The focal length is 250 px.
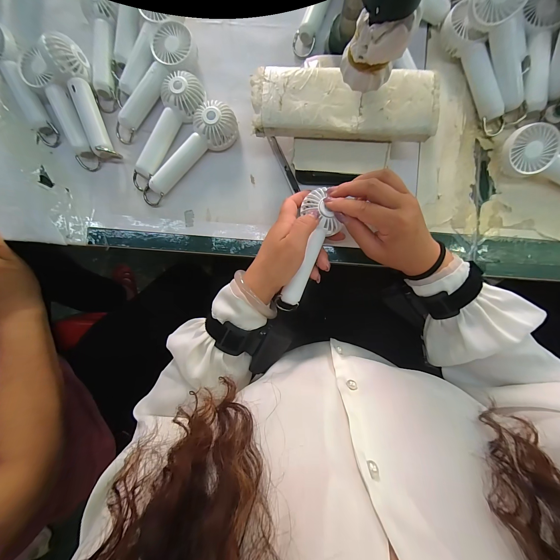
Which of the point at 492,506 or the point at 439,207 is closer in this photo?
the point at 492,506

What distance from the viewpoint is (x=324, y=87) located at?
291 mm

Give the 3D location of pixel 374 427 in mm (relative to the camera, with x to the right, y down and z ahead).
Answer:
(76, 119, 199)

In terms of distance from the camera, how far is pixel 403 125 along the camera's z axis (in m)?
0.287

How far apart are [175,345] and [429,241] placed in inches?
12.53

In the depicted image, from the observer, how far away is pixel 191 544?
121mm

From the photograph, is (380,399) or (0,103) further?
(0,103)

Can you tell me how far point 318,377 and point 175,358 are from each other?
0.163 m

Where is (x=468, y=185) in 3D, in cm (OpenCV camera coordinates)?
(25.3, -12.7, 33.1)

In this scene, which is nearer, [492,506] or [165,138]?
[492,506]

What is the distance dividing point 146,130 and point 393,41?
1.049 feet

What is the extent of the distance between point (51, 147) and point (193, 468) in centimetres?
45.8

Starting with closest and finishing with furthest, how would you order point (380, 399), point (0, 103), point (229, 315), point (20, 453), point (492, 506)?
point (492, 506)
point (380, 399)
point (229, 315)
point (20, 453)
point (0, 103)

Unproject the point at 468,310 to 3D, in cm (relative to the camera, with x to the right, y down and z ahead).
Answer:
(21.4, 3.4, 28.1)

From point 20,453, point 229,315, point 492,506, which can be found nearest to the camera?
point 492,506

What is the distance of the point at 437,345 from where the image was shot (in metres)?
0.313

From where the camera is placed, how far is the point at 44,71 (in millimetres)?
335

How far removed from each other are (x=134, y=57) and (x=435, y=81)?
38.5 centimetres

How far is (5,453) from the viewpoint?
298 mm

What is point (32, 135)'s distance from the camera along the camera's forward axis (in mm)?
351

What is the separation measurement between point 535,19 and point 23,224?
2.392 ft

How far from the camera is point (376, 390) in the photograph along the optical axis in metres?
0.232

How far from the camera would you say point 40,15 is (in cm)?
36.1
